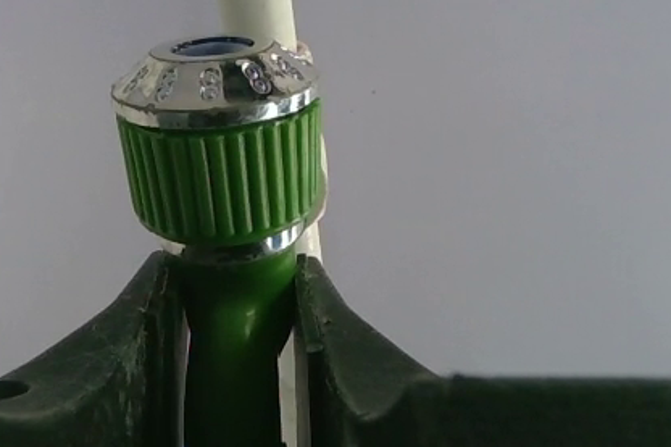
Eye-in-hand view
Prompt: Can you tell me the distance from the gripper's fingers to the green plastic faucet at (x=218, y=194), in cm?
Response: My estimate: 4.8 centimeters.

